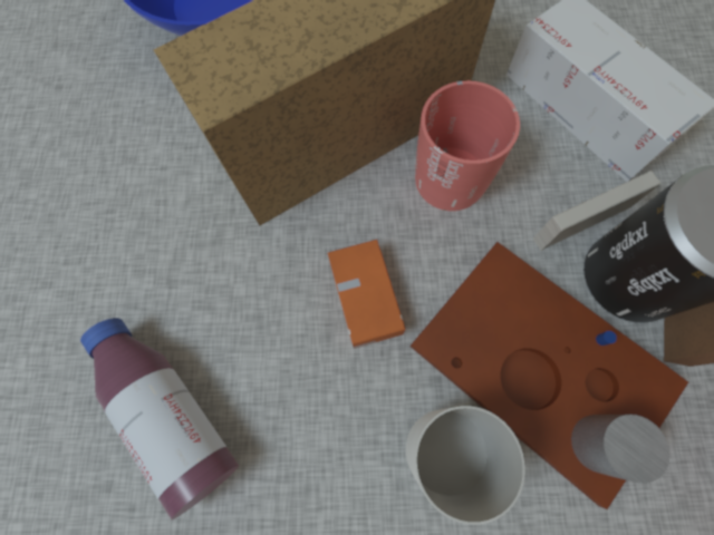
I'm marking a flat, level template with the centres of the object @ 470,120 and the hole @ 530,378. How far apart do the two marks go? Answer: 17.3 centimetres
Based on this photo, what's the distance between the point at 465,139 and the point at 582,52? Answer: 10.8 centimetres
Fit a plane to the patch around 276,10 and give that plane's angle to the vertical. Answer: 90 degrees
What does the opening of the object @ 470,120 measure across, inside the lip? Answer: 6.2 centimetres
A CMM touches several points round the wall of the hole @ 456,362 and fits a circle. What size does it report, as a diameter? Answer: 0.8 centimetres
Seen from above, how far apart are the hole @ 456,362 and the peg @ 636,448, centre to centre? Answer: 10.7 centimetres
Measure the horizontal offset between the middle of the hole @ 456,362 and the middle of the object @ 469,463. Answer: 6.1 centimetres
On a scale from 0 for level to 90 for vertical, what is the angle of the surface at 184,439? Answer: 33 degrees
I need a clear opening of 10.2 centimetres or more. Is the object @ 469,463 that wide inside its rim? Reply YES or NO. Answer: NO
